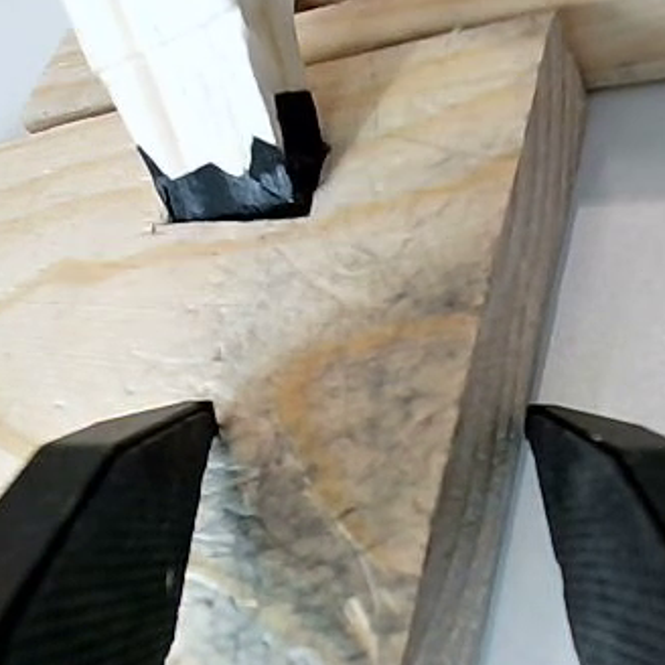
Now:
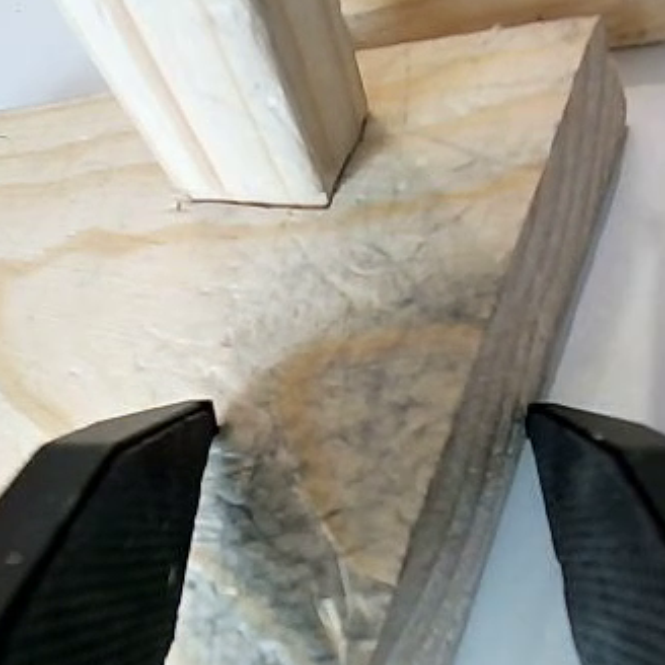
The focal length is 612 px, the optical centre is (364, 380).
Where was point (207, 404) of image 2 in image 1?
on the gripper
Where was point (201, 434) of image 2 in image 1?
on the gripper
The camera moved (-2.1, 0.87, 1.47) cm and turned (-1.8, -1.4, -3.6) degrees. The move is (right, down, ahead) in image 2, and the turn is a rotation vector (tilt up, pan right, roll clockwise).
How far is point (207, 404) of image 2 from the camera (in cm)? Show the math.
In image 1: it moves with the camera, so can't triangulate
Depth by eye ≈ 9.4 cm
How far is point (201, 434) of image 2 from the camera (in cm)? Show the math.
In image 1: it moves with the camera, so can't triangulate
Depth by eye ≈ 8.9 cm
